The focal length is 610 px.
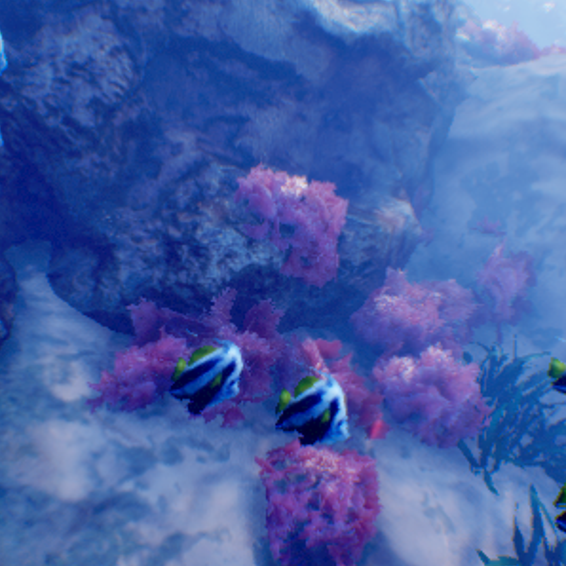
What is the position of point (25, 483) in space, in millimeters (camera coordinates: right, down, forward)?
(-1974, 1535, 4490)

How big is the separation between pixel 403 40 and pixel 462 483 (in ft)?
18.7

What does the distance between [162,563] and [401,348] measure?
407cm

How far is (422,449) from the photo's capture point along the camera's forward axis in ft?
22.4

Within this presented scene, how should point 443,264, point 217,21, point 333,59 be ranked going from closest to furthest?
1. point 217,21
2. point 333,59
3. point 443,264

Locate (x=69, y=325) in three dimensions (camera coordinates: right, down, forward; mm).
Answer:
(-2092, 422, 5799)

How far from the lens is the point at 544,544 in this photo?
646cm

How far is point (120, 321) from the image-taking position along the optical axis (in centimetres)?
592

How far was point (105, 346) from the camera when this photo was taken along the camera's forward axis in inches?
226

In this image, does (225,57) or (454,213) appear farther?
(454,213)

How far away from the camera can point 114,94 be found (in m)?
6.30

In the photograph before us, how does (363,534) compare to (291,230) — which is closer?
(363,534)

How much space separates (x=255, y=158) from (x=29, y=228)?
9.16 feet

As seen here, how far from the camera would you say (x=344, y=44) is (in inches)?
308

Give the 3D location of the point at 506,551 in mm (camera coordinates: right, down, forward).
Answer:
(2279, 2773, 6291)

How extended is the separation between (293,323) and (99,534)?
130 inches

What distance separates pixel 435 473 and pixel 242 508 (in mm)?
2573

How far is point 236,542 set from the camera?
4.81 m

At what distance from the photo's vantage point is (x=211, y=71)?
24.8 feet

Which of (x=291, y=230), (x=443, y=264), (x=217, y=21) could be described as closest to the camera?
(x=291, y=230)

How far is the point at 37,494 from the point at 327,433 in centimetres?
247

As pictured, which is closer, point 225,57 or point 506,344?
point 225,57

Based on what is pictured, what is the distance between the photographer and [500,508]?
6706 mm
